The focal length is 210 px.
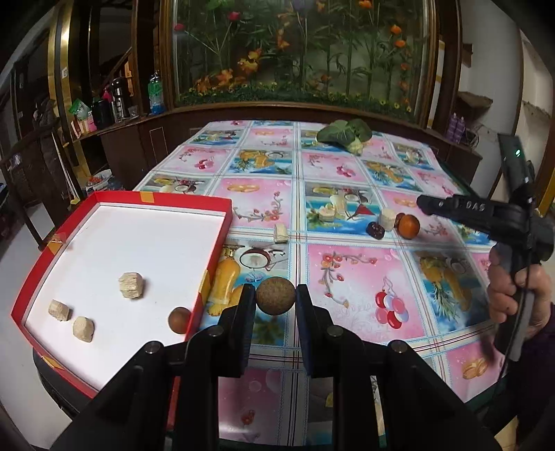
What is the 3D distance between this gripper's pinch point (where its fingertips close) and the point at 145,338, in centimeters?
13.3

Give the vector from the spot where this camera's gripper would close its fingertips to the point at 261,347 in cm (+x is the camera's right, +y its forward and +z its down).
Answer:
(-1.1, 3.3, 6.1)

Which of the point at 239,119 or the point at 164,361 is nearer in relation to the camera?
the point at 164,361

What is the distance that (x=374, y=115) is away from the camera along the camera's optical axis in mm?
1127

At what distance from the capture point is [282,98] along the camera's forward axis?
3.918 feet

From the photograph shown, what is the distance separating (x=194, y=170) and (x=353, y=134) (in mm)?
382

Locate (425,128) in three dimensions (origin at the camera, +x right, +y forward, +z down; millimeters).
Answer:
(1098, 1129, -773)

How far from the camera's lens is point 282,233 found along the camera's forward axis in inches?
9.59

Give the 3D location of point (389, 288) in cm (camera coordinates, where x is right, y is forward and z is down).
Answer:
(12.7, 20.8, 5.9)

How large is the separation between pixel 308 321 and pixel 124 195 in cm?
33.0

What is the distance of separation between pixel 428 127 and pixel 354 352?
1.84 metres

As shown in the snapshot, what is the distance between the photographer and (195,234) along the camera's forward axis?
25.6cm

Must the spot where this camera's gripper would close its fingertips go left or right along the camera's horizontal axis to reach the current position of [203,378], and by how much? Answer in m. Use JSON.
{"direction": "left", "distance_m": 0.022}

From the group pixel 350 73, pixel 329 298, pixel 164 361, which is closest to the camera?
pixel 164 361

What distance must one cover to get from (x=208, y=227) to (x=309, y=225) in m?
0.13

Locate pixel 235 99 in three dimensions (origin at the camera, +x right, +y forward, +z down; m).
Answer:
(-0.261, 1.187, -0.887)

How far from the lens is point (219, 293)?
0.20m

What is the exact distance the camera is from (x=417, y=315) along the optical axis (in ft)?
0.59

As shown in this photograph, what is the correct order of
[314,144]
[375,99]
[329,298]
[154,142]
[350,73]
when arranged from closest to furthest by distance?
[329,298], [314,144], [350,73], [375,99], [154,142]

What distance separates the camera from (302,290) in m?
0.12

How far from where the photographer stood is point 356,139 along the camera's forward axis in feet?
1.54

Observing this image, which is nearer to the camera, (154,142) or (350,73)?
(350,73)

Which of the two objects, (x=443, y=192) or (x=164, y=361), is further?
(x=443, y=192)

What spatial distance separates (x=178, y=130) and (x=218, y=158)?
1.14 meters

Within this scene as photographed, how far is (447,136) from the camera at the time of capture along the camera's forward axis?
1069 millimetres

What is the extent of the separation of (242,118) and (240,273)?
1.28 metres

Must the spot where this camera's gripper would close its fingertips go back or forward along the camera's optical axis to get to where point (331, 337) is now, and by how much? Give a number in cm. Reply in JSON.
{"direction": "back", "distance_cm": 5.4}
